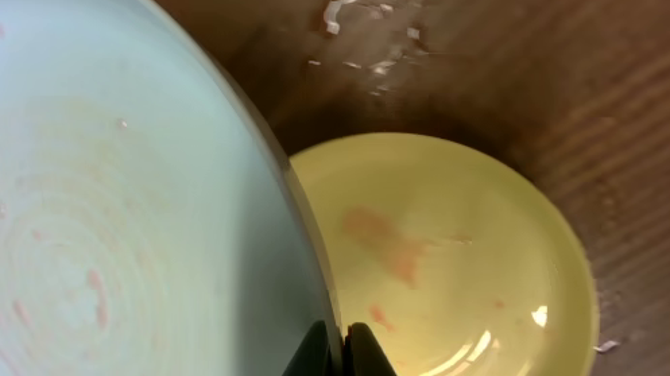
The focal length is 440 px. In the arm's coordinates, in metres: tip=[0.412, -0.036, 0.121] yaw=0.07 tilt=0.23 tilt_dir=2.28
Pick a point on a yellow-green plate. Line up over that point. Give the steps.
Yellow-green plate: at (457, 255)
Where the gripper would land: (374, 195)
Offset right in the picture: about 0.042 m
Offset up in the picture: about -0.029 m
Picture right, in the arm's axes = (cos(yaw), sin(yaw)) = (cos(0.07), sin(0.07)) = (0.998, 0.070)
Picture up, in the arm's axes = (-sin(yaw), cos(yaw)) = (-0.070, 0.998)
Move = offset right * picture right + offset up * picture up = 0.042 * (0.998, 0.070) + (-0.029) * (-0.070, 0.998) = (0.044, -0.026) m
Goal = tip + move = (0.412, -0.036) + (0.044, -0.026) = (0.456, -0.062) m
Length of the move = sqrt(0.044^2 + (-0.026)^2) = 0.051 m
Lined up before the move (within 0.02 m)? 0.051 >= 0.02, so no
